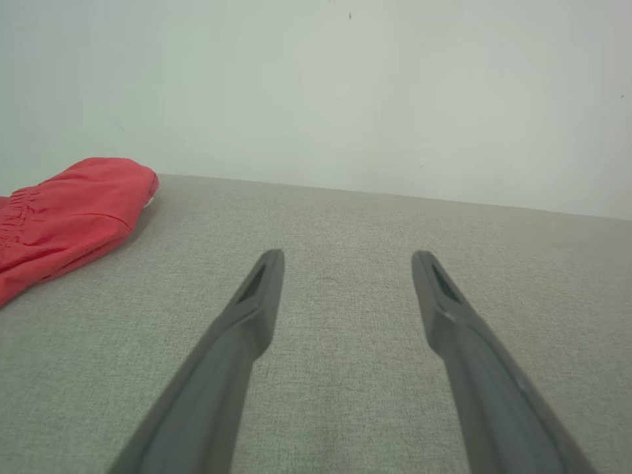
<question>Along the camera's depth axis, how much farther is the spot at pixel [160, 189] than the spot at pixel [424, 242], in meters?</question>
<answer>about 0.079 m</answer>
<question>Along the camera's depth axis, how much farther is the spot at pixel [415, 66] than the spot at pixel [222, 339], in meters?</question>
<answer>about 0.498 m</answer>
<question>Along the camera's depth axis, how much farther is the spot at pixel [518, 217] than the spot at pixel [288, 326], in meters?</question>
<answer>about 0.204 m</answer>
